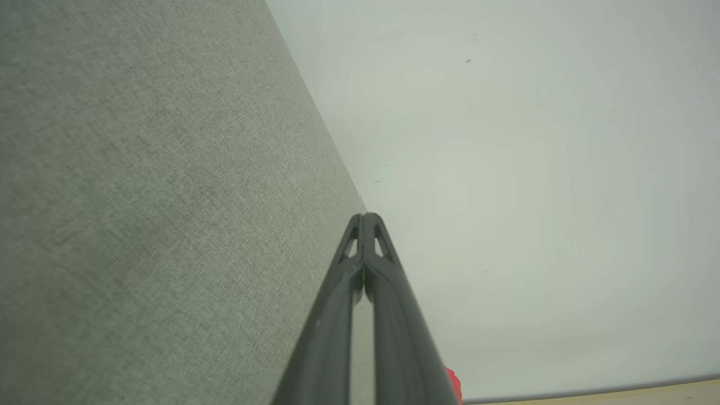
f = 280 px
> how far away is the spot at 202,88 from the spot at 637,233
I need it in cm. A rough figure will do. Digits only.
92
> how far away is the spot at 455,47 from the camera in this shot
I need it in cm. A rough figure will do. Digits only.
47
> Between the spot at 455,47 and the spot at 163,127, how far is it, in cm? A rough figure will do. Digits only.
49
> Estimate depth: the spot at 436,152. I need it in cm. A rough figure will do. Digits only.
58
> Guess how far the spot at 637,233 is from the lens. I need it in cm. A rough figure will do. Digits only.
64
> Does the spot at 255,343 fall at a range of less than 43 centimetres from the camera?
yes
> Estimate the distance from the camera to the spot at 333,85. I need it in cm. A rough figure will do. Digits only.
51
> Using depth, how far is the spot at 255,343 from the spot at 333,85, in cm? A rough figure will do. Digits only.
47
